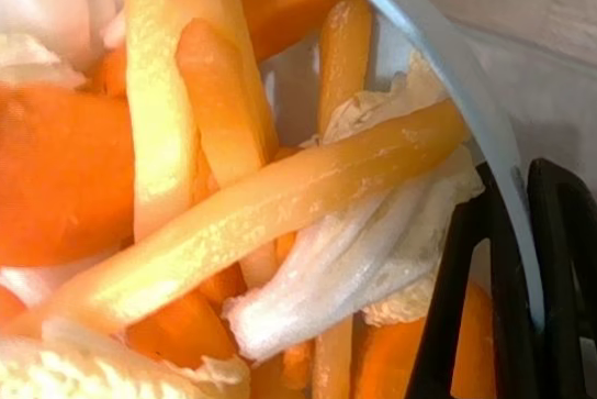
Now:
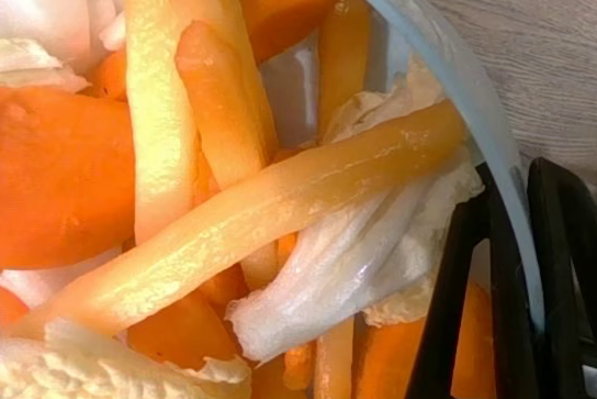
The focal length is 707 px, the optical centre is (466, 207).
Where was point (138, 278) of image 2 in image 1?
moved
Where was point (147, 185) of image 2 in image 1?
moved
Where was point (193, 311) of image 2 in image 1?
moved
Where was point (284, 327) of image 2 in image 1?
moved
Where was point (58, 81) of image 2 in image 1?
moved
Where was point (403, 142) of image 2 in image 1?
moved
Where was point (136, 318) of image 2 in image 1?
moved
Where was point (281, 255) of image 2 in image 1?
moved
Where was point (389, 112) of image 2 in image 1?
moved
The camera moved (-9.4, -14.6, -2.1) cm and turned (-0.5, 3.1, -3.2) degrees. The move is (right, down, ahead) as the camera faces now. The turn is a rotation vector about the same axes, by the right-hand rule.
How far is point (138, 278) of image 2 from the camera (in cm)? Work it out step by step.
In image 1: it moved, so can't triangulate
Depth ≈ 11.0 cm
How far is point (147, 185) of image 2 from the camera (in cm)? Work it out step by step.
In image 1: it moved, so can't triangulate
Depth ≈ 11.7 cm
